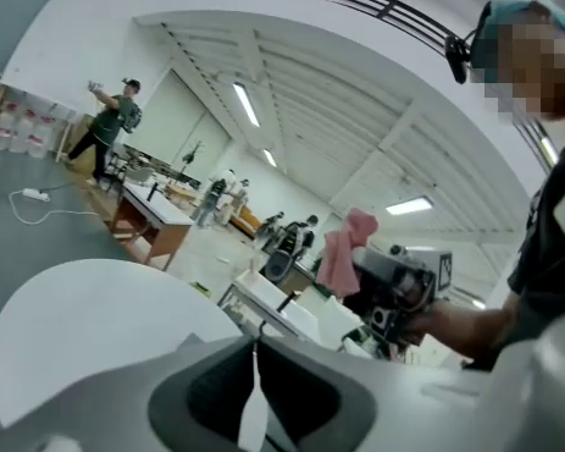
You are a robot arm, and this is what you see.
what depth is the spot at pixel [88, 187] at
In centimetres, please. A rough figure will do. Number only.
177
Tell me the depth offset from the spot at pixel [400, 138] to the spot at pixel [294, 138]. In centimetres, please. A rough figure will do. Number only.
193
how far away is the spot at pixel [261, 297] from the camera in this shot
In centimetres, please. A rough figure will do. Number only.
122
